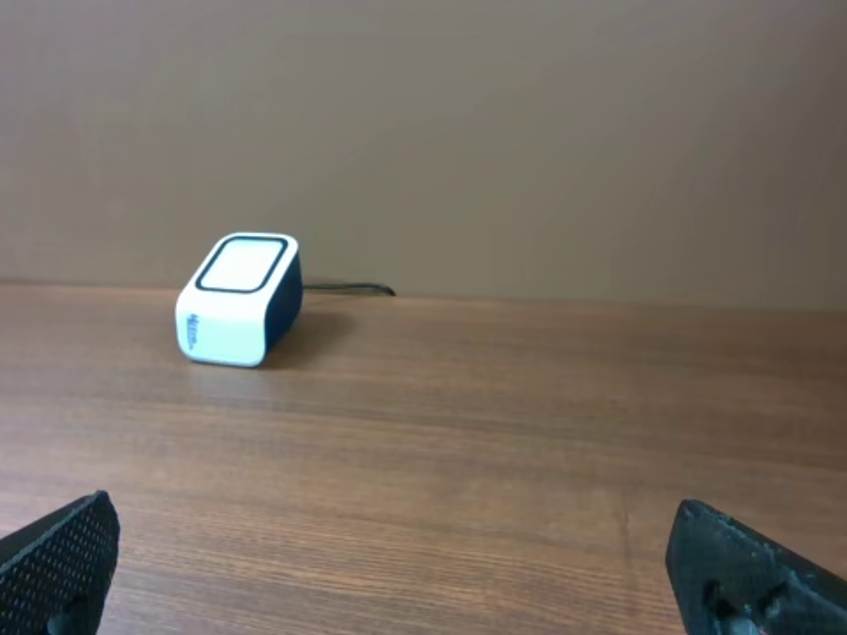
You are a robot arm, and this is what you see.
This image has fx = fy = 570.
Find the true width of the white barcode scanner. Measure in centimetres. Around 11.1 cm, I'd say.
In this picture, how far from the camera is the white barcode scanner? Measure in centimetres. Roughly 50.7 cm from the viewpoint.
